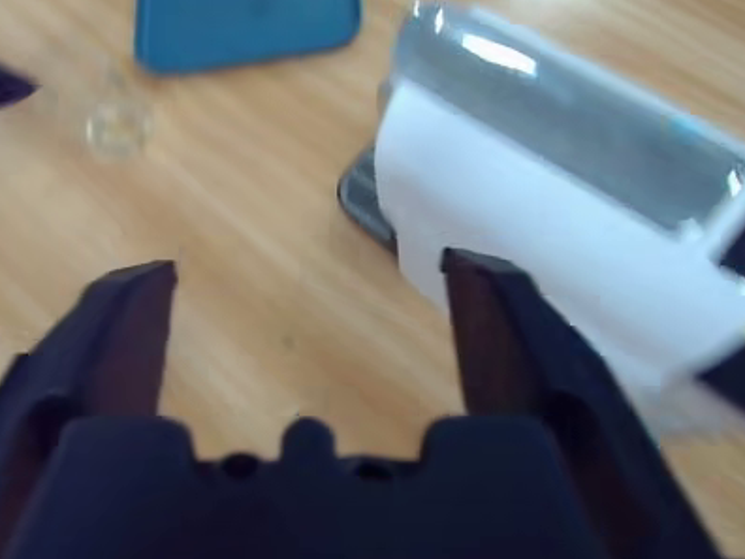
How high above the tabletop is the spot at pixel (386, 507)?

39.5 centimetres.

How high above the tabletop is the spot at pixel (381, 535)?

39.7 centimetres.

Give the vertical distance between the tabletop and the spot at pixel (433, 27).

22.3 centimetres.

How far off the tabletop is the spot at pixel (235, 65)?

0.0 centimetres.

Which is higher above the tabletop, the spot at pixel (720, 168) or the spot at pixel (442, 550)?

The spot at pixel (442, 550).

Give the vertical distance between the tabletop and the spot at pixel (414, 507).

39.5 centimetres.

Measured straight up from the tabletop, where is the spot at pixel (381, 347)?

0.0 centimetres.

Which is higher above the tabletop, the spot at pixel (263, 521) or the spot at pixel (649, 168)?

The spot at pixel (263, 521).

